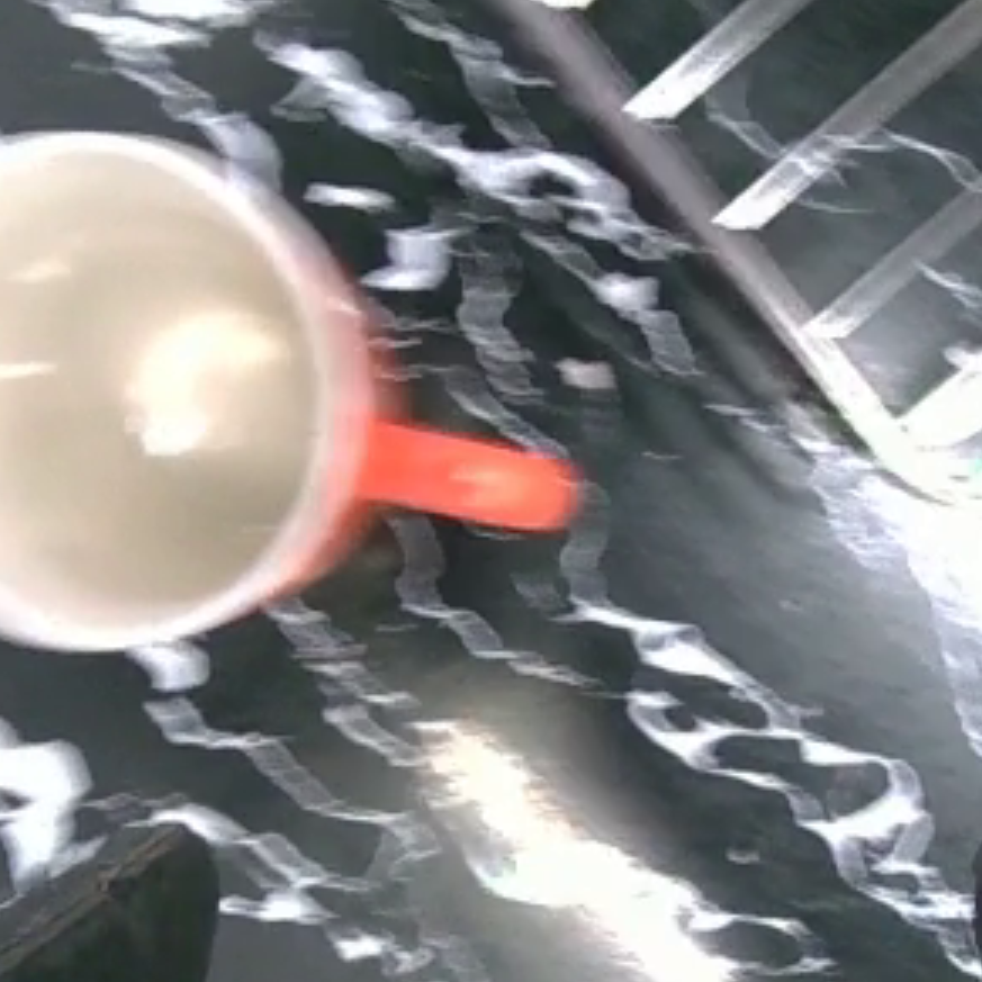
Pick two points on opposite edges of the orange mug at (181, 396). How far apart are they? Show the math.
Actual size ≈ 7.7 cm
Endpoints: (105, 135), (244, 612)
Size in the image = √((244 - 105)² + (612 - 135)²) = 497 px
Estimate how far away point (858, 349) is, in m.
0.309
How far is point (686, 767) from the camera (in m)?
0.324
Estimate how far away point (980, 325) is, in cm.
30.8
